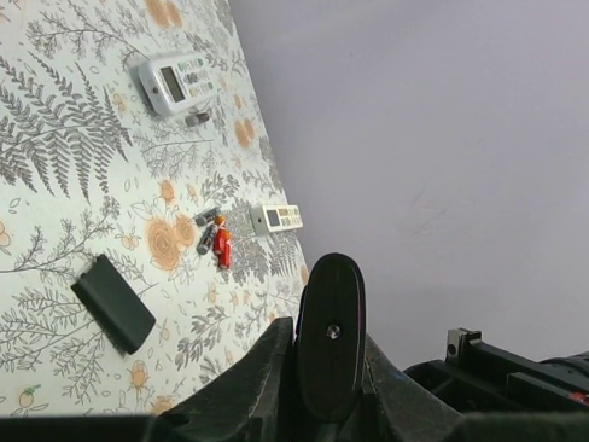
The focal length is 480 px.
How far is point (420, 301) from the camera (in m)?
0.797
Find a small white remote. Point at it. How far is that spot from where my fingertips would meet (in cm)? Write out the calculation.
Where the fingertips would meet: at (323, 334), depth ≈ 14.9 cm
Small white remote: at (176, 80), depth ≈ 44.5 cm
Ahead = object depth − fingertip depth = 44.5 − 14.9 = 29.6 cm
Right of the fingertips ≈ -14.1 cm
Down from the fingertips ≈ -20.4 cm
Total distance = √(ahead² + right² + down²) = √(29.6² + (-14.1)² + (-20.4)²) = 38.6 cm
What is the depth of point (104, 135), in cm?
35.6
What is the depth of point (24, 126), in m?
0.286
